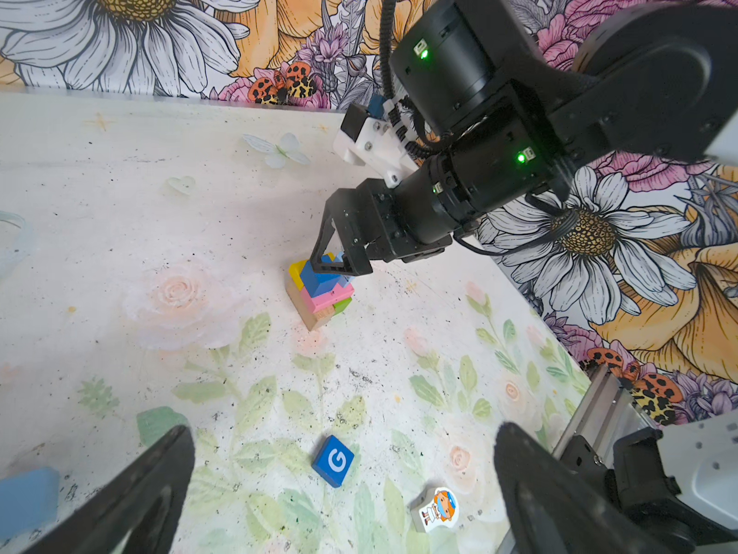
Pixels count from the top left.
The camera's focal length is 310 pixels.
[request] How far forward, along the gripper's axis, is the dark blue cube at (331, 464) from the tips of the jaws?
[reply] 12.4 cm.
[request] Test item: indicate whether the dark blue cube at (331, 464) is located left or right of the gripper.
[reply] Left.
